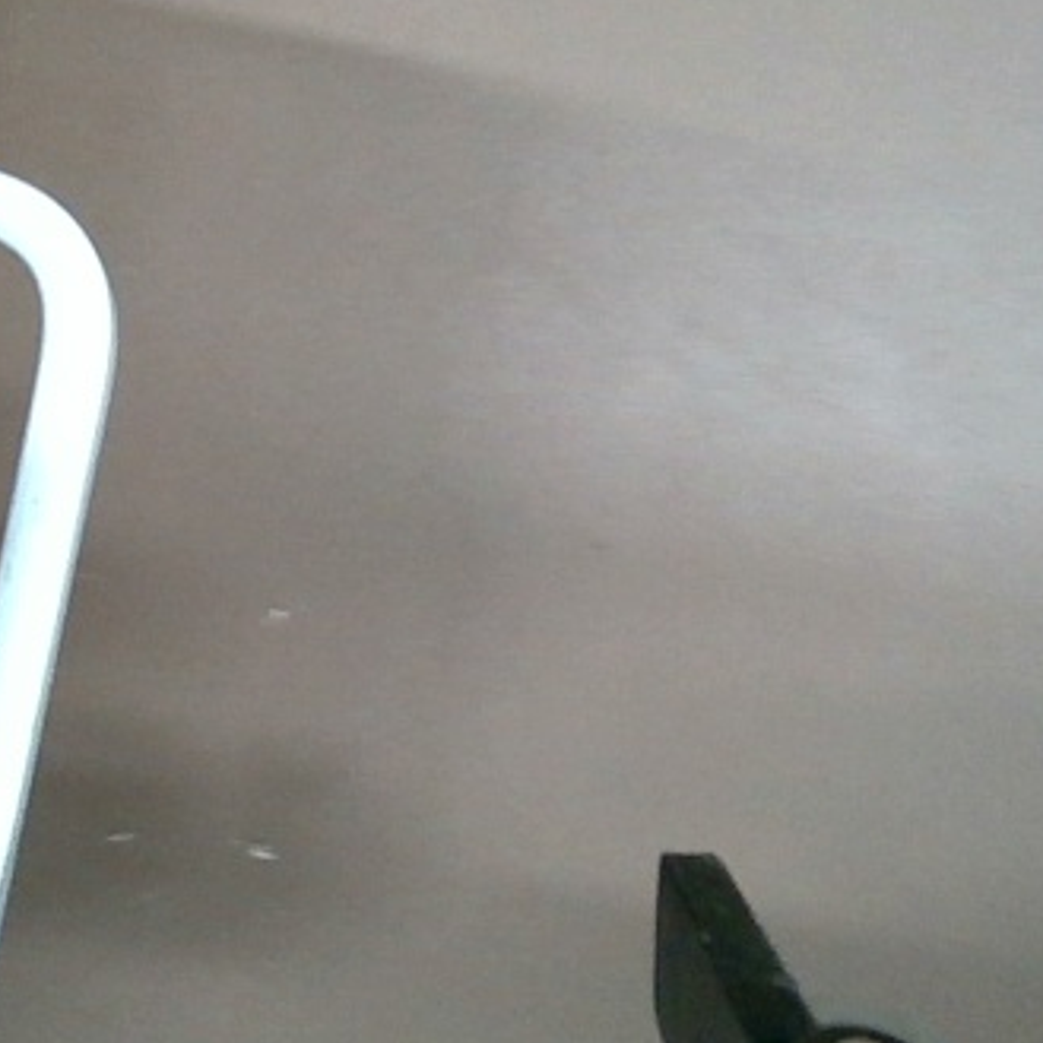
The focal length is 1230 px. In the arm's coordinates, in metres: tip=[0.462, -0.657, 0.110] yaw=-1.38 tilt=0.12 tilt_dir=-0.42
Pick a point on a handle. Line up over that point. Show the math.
Handle: at (30, 600)
Where the gripper would land: (292, 729)
Gap right in the image ≈ -0.027 m
Gap up in the image ≈ 0.047 m
Image right, in the arm's axes = (cos(yaw), sin(yaw)) = (cos(-1.38), sin(-1.38)) = (0.190, -0.982)
Image up, in the arm's axes = (-sin(yaw), cos(yaw)) = (0.982, 0.190)
Move = gap right × image right + gap up × image up = -0.027 × (0.190, -0.982) + 0.047 × (0.982, 0.190) = (0.041, 0.035) m
Goal = tip + move = (0.462, -0.657) + (0.041, 0.035) = (0.503, -0.622) m
Length of the move = √(0.041² + 0.035²) = 0.054 m
Lined up before moving (within 0.02 m)? 0.054 ≥ 0.02, so no
